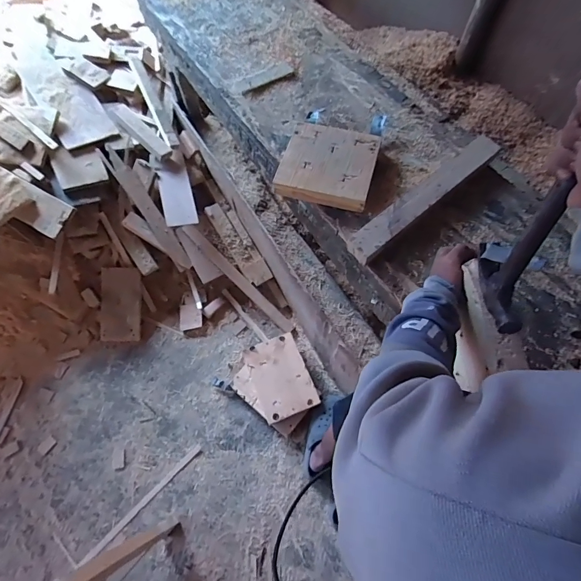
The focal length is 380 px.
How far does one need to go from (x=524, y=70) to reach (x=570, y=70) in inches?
4.76

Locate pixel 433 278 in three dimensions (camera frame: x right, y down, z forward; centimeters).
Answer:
(21.8, -1.8, 57.7)

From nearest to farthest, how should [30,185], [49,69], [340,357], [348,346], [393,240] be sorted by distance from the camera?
[393,240], [348,346], [340,357], [30,185], [49,69]

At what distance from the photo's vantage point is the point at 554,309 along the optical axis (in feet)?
2.42

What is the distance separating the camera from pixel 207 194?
1521 mm

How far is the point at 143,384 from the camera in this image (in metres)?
1.39

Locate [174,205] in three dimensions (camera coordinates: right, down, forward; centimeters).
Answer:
(-42.7, -31.4, 139.7)

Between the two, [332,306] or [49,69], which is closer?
[332,306]

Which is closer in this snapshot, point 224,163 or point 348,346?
point 348,346

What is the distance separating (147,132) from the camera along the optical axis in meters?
1.44

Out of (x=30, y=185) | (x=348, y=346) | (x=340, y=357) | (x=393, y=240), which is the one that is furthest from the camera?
(x=30, y=185)

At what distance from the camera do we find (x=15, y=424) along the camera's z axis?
1.34 m

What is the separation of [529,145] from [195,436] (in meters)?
1.48

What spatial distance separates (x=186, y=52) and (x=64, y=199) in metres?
0.67

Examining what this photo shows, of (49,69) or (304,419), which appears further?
(49,69)

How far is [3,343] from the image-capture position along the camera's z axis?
4.579 feet

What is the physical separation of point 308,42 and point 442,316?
3.177 ft

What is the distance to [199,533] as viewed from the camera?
1188 millimetres

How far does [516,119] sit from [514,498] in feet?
4.67

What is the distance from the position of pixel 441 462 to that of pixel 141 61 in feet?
6.08

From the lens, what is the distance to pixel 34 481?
1.27m

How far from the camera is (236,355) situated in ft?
4.71

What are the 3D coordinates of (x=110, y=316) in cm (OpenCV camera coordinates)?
(-68.9, 9.9, 144.6)
